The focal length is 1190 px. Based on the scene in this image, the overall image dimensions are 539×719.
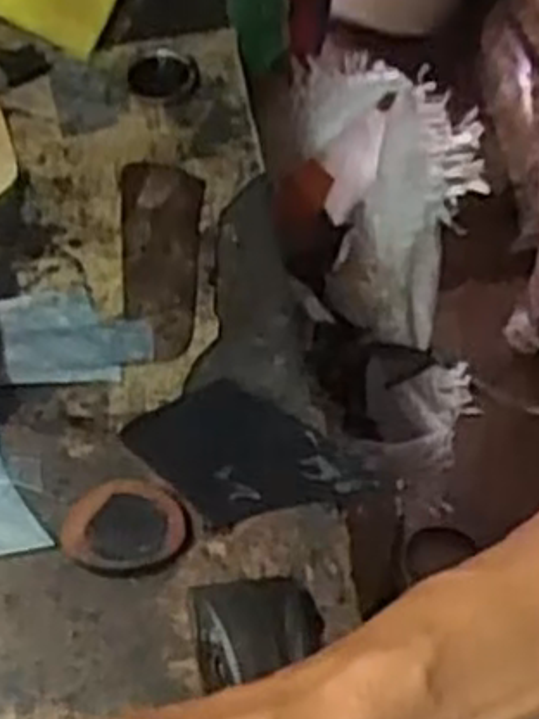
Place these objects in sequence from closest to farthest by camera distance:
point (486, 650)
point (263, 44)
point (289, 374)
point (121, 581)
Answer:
1. point (486, 650)
2. point (121, 581)
3. point (289, 374)
4. point (263, 44)

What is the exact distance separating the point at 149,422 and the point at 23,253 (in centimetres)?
15.1

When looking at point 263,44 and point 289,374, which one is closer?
point 289,374

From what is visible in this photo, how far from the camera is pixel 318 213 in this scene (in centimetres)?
106.9

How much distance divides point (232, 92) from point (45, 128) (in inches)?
4.58

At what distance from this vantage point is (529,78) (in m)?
1.883

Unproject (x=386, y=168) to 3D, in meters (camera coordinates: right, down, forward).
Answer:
(0.088, -0.144, 0.939)

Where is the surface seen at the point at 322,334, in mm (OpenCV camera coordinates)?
(42, -19, 974)

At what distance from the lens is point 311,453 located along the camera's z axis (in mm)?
597

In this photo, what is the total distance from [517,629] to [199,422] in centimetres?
27.9

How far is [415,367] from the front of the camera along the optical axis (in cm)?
90.4

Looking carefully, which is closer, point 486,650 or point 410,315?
point 486,650

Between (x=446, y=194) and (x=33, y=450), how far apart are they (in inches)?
16.68

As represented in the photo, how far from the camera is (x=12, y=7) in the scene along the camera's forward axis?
29.83 inches

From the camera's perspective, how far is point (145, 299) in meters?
0.662

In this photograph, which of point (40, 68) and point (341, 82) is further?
point (341, 82)

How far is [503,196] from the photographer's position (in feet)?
6.123

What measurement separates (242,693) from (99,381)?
0.330 metres

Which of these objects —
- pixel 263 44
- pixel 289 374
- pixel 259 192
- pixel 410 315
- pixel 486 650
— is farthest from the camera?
pixel 410 315

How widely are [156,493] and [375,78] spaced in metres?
0.454

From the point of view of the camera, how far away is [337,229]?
3.541 feet

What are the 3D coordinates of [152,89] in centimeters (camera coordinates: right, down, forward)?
(-7.3, -16.5, 75.5)

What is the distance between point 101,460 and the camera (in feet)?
1.914
